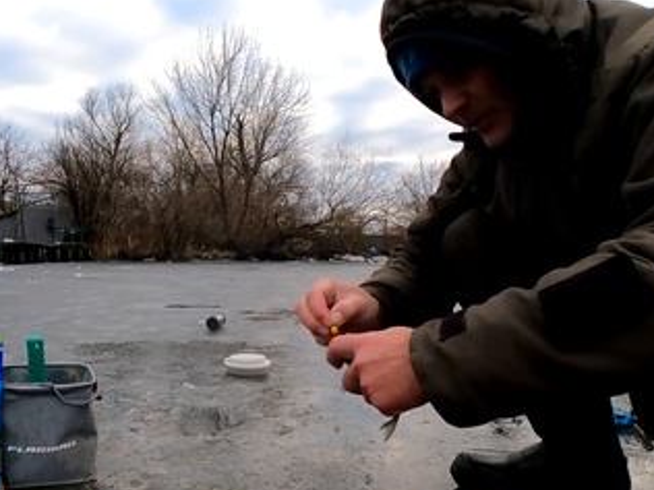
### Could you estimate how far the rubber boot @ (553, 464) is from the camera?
4.0 feet

